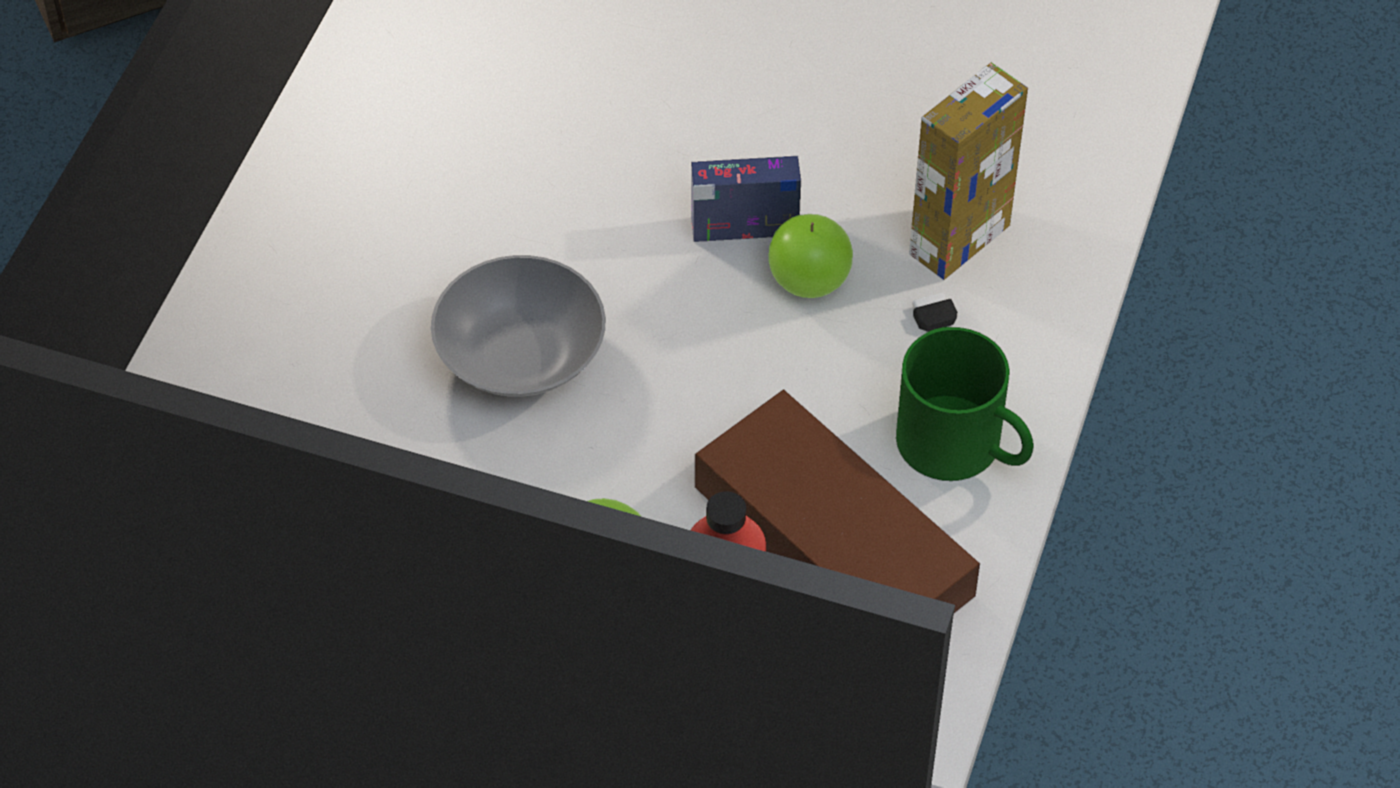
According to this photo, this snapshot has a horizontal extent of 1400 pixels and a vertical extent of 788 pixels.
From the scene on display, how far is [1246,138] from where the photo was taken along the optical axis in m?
3.762

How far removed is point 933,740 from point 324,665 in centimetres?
42.5

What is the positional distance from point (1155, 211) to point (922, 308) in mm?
1239

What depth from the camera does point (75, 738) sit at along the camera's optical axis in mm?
2178

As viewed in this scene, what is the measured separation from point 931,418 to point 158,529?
72.0cm

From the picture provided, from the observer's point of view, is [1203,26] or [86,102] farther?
[86,102]

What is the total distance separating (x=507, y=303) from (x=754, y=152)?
0.276 m

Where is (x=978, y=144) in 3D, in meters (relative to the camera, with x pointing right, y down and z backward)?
(0.229, -0.205, -2.438)

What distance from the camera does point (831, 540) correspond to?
7.668 feet

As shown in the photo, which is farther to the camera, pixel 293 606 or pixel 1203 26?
pixel 1203 26

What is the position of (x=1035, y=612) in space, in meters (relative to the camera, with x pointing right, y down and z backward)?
(0.378, 0.246, -3.346)

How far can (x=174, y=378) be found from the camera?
8.180 ft

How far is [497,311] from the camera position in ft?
8.289

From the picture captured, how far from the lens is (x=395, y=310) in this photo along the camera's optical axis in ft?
8.319

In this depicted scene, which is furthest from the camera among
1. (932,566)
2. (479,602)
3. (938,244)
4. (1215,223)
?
(1215,223)

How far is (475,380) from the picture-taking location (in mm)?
2471

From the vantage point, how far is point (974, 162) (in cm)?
245.4
